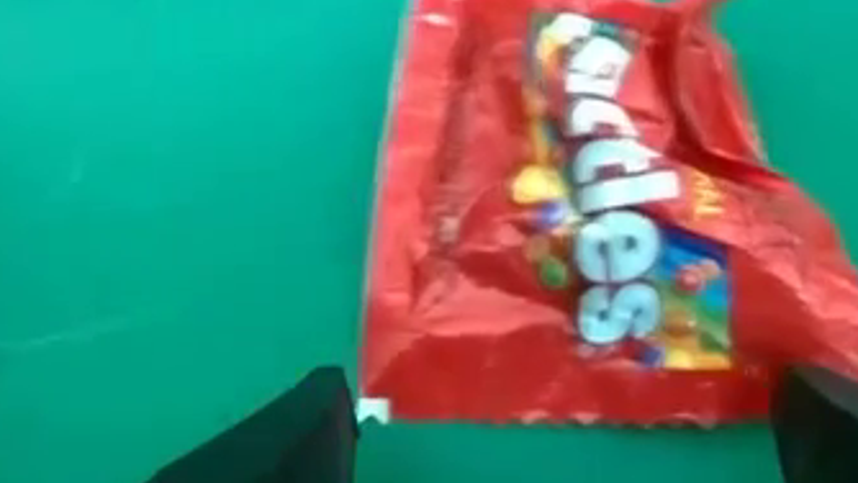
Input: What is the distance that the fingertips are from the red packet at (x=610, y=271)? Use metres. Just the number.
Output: 0.021
